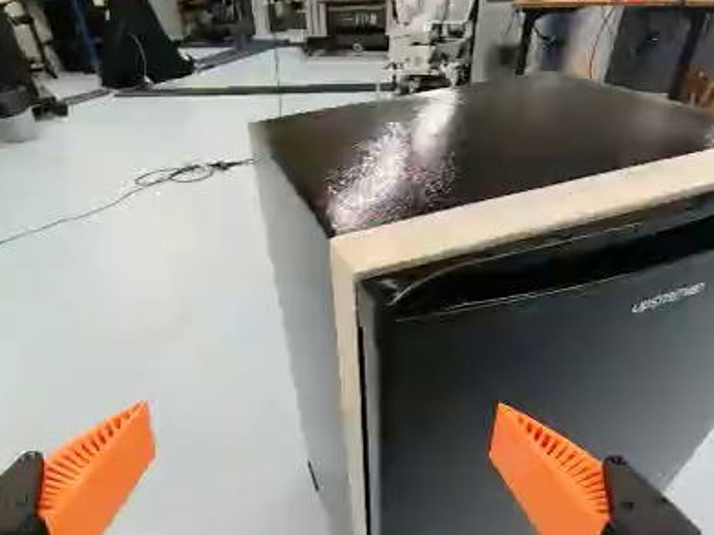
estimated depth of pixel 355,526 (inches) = 21.2
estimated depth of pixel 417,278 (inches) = 10.9
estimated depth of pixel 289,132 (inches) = 20.6
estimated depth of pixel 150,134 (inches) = 136.3
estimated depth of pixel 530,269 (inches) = 11.6
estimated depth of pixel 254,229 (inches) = 80.8
